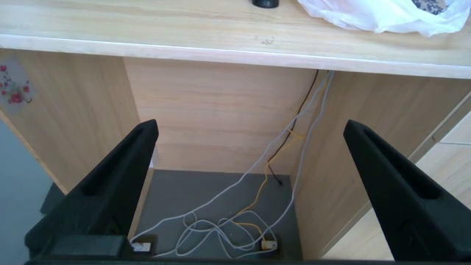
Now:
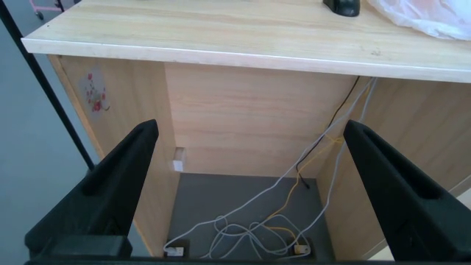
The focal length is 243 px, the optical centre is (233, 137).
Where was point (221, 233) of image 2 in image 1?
[189, 229]
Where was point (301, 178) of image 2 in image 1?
[273, 174]
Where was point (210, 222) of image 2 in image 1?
[177, 218]
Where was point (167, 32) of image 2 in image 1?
[56, 22]
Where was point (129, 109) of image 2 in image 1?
[69, 103]
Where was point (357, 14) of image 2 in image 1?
[276, 5]
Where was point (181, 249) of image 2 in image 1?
[148, 244]
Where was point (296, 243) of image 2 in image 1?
[263, 238]
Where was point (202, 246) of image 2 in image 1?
[169, 241]
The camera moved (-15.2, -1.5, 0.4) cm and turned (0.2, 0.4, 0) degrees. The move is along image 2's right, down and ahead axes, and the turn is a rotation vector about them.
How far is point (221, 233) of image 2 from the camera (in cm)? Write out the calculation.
Match in image 1: (189, 229)
Lens distortion: small
Corrected for the turn = (189, 229) rotated by (-0.2, -0.4, 0) degrees = (187, 230)
Shift in x = 187 − 221 = -34 px
Pixels from centre = 187 − 233 = -46 px
Depth = (focal length × move right − pixels from centre × move ahead) ÷ shift = (243 × (-15.2) − (-46) × 0.4) ÷ (-34) = (-3693.6 − (-18.4)) ÷ (-34) = -3675.2 ÷ (-34) = 108.1 cm
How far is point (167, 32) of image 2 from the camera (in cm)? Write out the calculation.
Match in image 1: (56, 22)
Lens distortion: small
Corrected for the turn = (56, 22) rotated by (-0.2, -0.4, 0) degrees = (54, 22)
Shift in x = 54 − 167 = -113 px
Pixels from centre = 54 − 233 = -179 px
Depth = (focal length × move right − pixels from centre × move ahead) ÷ shift = (243 × (-15.2) − (-179) × 0.4) ÷ (-113) = (-3693.6 − (-71.6)) ÷ (-113) = -3622 ÷ (-113) = 32.1 cm
